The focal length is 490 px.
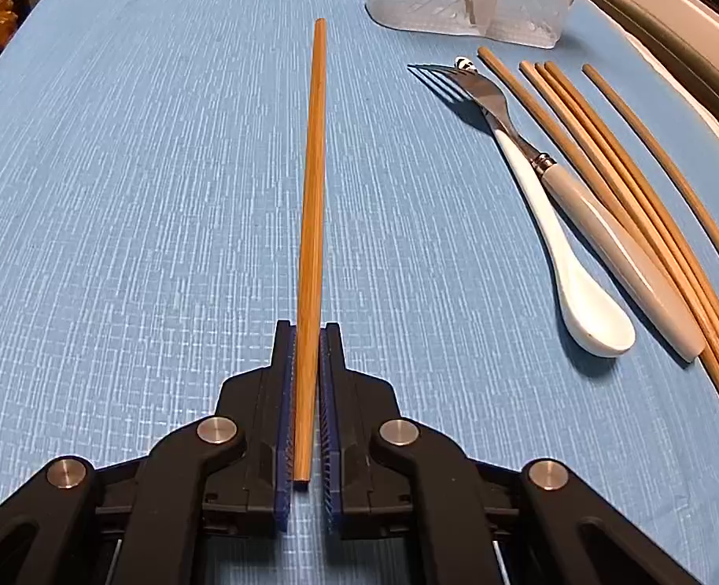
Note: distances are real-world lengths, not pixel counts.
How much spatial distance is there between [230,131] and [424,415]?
12.9cm

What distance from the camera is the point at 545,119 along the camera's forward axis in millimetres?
220

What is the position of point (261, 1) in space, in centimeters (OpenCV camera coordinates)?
(-5.8, -17.9, 25.6)

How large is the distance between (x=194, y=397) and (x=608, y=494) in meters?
0.120

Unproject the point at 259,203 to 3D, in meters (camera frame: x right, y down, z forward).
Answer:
(-0.034, -0.030, 0.160)

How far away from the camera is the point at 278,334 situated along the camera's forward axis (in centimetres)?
11.7

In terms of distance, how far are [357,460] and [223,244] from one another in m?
0.091

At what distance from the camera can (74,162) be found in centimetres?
15.6

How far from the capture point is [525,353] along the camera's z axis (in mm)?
144

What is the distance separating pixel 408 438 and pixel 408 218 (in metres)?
0.100

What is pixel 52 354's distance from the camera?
0.375 ft

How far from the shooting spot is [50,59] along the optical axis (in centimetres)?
19.2

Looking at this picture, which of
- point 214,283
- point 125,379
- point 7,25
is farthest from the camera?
point 7,25

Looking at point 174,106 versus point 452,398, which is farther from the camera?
point 174,106

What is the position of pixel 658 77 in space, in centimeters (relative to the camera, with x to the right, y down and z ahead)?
(24.8, -15.9, 30.8)

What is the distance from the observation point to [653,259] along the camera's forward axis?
17.4 centimetres

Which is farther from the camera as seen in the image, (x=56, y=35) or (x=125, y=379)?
(x=56, y=35)

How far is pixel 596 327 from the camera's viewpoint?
137mm

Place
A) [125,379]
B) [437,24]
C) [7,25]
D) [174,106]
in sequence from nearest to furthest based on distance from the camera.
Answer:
1. [125,379]
2. [174,106]
3. [437,24]
4. [7,25]

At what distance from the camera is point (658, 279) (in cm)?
15.8

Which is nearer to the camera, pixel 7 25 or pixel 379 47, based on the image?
pixel 379 47

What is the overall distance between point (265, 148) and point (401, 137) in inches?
2.28

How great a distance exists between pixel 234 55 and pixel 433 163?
4.56 inches
